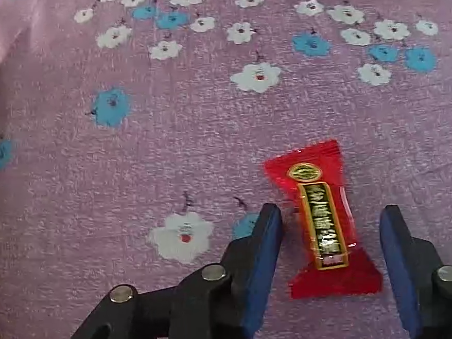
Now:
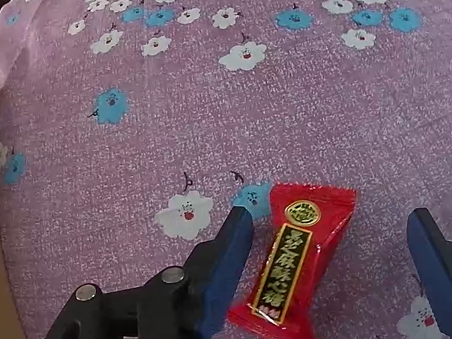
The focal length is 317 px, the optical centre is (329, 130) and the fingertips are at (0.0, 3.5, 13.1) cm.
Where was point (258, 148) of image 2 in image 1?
[264, 177]
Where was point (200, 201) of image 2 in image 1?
[199, 225]
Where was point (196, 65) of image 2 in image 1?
[206, 78]
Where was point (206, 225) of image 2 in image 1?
[204, 250]
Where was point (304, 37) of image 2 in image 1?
[320, 65]
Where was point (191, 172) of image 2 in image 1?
[192, 192]
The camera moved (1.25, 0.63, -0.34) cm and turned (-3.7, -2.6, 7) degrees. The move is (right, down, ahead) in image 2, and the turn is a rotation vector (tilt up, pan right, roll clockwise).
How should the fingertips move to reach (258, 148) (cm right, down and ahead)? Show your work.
Match in image 1: (264, 177)
Lens distortion: small
With the camera's turn undone = (264, 177) rotated by (3.7, 2.6, -7) degrees = (284, 163)
Parallax in x = 284 − 258 = 26 px
Pixels from centre = 284 − 329 = -45 px
Depth = (focal length × move right − pixels from centre × move ahead) ÷ parallax = (317 × 1.25 − (-45) × (-0.34)) ÷ 26 = (396.25 − 15.3) ÷ 26 = 380.95 ÷ 26 = 14.7 cm
Right of the camera = (x − centre x) × depth ÷ focal length = (258 − 329) × 14.7 ÷ 317 = -3.3 cm
Down from the camera = (y − centre y) × depth ÷ focal length = (148 − 130) × 14.7 ÷ 317 = 0.8 cm
From the fingertips = (right, down, depth) − fingertips = (-3.3, 0.8, 14.7) − (0.0, 3.5, 13.1) = (-3.3, -2.7, 1.6) cm
If I closed now, would that point be between the fingertips? no
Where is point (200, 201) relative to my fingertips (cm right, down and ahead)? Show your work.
Match in image 1: (199, 225)
Lens distortion: large, but it mostly cancels out here
With the camera's turn undone = (199, 225) rotated by (3.7, 2.6, -7) degrees = (228, 215)
Parallax in x = 228 − 200 = 28 px
Pixels from centre = 228 − 329 = -101 px
Depth = (focal length × move right − pixels from centre × move ahead) ÷ parallax = (317 × 1.25 − (-101) × (-0.34)) ÷ 28 = (396.25 − 34.34) ÷ 28 = 361.91 ÷ 28 = 12.9 cm
Right of the camera ≈ -5.7 cm
Down from the camera ≈ 3.2 cm
From the fingertips = (right, down, depth) − fingertips = (-5.7, 3.2, 12.9) − (0.0, 3.5, 13.1) = (-5.7, -0.3, -0.2) cm
If I closed now, would that point be between the fingertips? no
